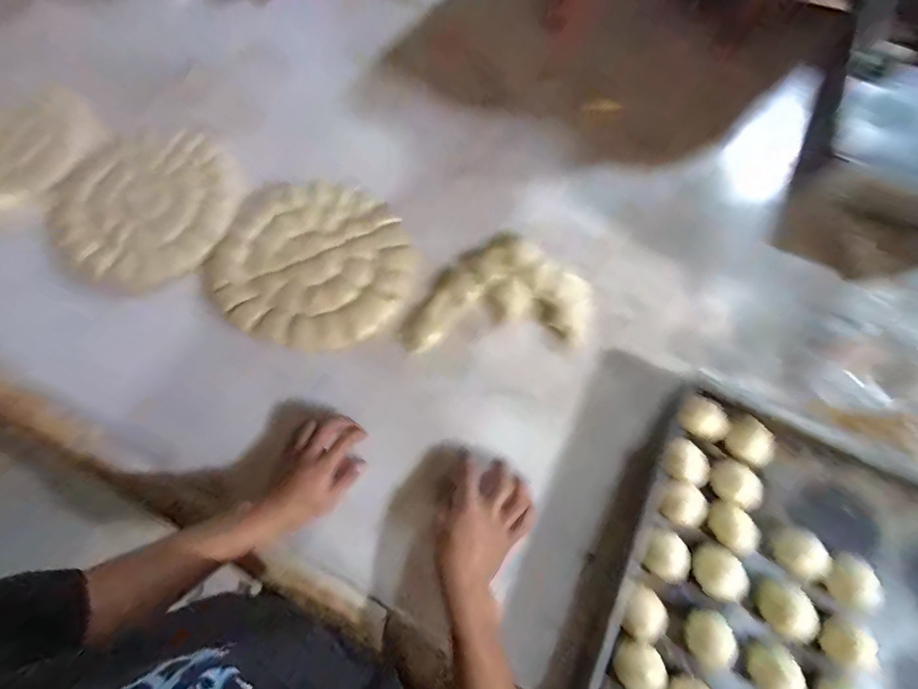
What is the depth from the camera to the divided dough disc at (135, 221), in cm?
61.5
